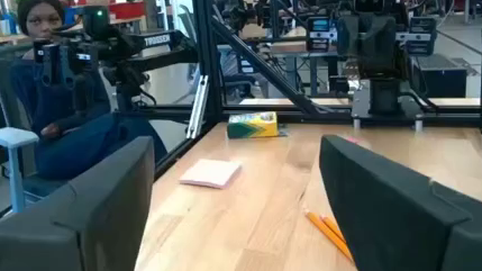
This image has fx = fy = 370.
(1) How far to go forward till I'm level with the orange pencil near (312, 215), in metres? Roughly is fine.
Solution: Approximately 0.27 metres.
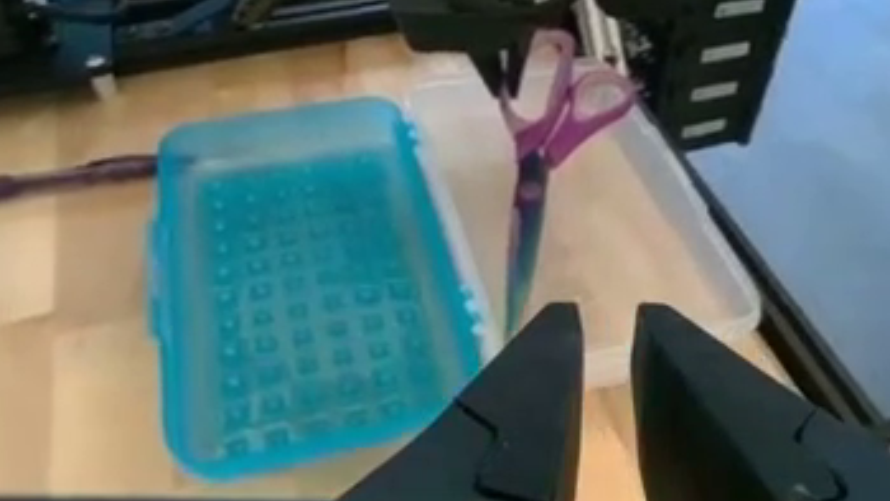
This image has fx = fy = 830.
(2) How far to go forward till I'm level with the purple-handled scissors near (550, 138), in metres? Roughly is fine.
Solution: Approximately 0.32 metres.
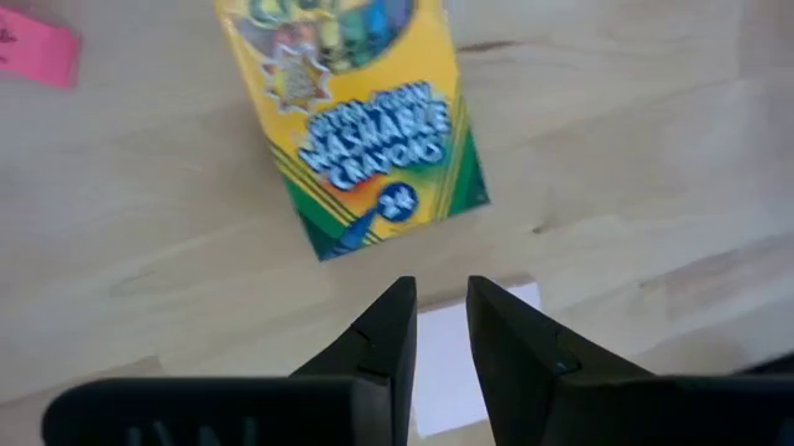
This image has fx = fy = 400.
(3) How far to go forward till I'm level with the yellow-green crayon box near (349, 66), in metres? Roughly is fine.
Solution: Approximately 0.04 metres.
